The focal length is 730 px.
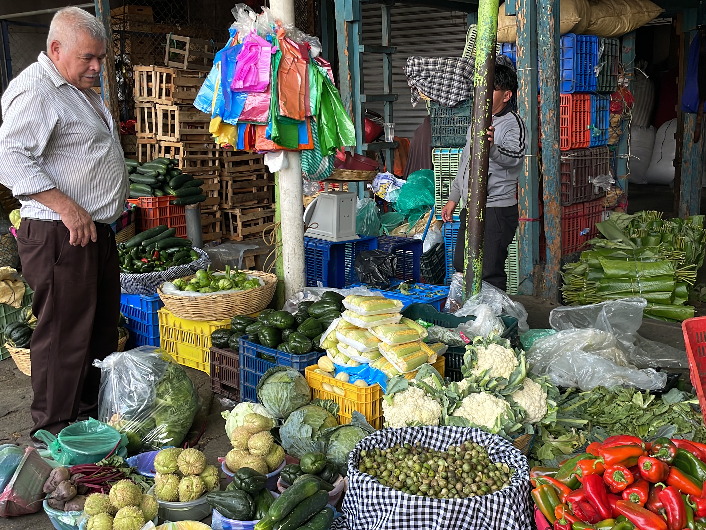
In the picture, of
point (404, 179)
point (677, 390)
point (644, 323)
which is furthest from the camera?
point (404, 179)

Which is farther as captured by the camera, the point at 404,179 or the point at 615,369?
the point at 404,179

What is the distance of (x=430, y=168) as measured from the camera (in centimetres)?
969

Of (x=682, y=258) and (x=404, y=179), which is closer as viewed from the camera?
(x=682, y=258)

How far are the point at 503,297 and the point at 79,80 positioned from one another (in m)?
2.98

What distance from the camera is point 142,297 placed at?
18.4ft

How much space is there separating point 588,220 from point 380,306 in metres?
4.33

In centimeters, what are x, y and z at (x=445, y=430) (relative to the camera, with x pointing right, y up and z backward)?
(44, -78, -346)

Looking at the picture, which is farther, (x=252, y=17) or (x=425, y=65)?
(x=425, y=65)

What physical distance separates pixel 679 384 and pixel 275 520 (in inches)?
111

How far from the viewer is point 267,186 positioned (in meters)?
10.9

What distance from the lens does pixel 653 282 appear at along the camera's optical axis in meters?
6.49

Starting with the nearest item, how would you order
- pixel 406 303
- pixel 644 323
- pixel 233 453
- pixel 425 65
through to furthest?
pixel 233 453
pixel 406 303
pixel 644 323
pixel 425 65

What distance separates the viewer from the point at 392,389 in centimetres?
380

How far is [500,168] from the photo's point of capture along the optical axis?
18.6 feet

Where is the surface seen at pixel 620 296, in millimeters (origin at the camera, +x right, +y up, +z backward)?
(2430, -287, -6603)

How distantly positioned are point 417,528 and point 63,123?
2.71m

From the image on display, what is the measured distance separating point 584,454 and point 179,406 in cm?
224

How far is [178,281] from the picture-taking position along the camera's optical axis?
17.4 ft

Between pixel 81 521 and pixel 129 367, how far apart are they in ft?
3.78

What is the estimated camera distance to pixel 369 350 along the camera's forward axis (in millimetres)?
3970

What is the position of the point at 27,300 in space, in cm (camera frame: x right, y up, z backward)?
(-261, -29, -593)

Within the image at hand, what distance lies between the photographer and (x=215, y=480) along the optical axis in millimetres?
3369
